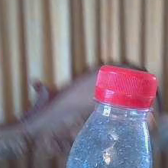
(1) does the spot at <92, 15> sit closer to the lens than the spot at <9, 147> does
Solution: nope
(2) How far into the scene is the spot at <147, 39>, counting from the camera?
Solution: approximately 2.58 m
(3) How much more depth does the spot at <23, 94> have than the spot at <75, 112>?
Solution: approximately 0.67 m
